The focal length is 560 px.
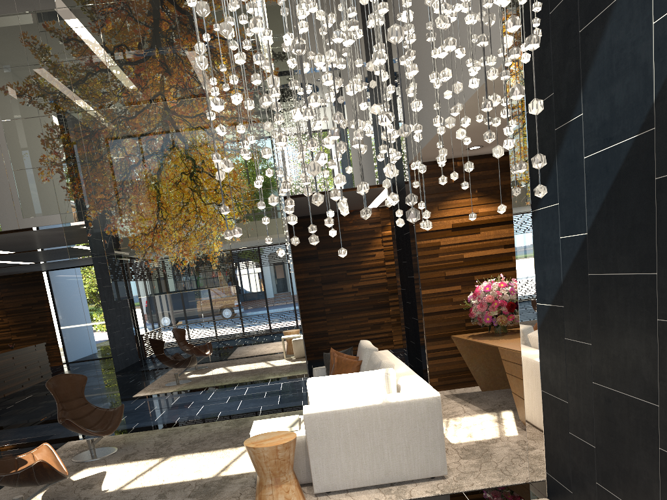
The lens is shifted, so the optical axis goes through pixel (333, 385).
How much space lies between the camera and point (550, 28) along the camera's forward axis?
2878 millimetres

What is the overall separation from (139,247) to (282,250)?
524 centimetres

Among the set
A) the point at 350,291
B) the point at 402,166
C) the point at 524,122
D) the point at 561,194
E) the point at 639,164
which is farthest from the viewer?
the point at 350,291

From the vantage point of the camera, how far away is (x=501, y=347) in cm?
549

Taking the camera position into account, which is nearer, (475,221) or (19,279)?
(475,221)

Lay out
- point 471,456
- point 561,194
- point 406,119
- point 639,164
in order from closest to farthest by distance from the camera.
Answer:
point 639,164, point 561,194, point 471,456, point 406,119

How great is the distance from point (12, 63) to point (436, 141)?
510cm

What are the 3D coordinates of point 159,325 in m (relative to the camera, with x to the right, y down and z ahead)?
(-2.53, -0.87, 8.18)

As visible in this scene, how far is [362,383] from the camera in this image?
4.33 metres

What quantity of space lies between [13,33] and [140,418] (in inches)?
192

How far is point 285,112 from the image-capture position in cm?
775

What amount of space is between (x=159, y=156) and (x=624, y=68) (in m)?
5.87

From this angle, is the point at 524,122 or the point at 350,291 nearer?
the point at 524,122

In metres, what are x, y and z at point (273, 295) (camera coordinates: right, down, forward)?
(-0.87, -1.30, 8.20)

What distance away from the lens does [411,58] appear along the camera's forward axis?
166 centimetres

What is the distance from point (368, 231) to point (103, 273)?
5.13m

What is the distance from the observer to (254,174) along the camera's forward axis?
7001mm

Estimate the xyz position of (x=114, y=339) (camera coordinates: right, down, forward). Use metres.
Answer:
(-3.19, -0.66, 8.19)

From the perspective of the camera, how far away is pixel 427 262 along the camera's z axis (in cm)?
687

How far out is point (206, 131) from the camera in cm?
688

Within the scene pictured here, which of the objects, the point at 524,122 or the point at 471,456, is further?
the point at 471,456

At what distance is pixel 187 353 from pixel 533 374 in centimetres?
576

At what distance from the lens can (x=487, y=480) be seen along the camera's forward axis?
4.16 m
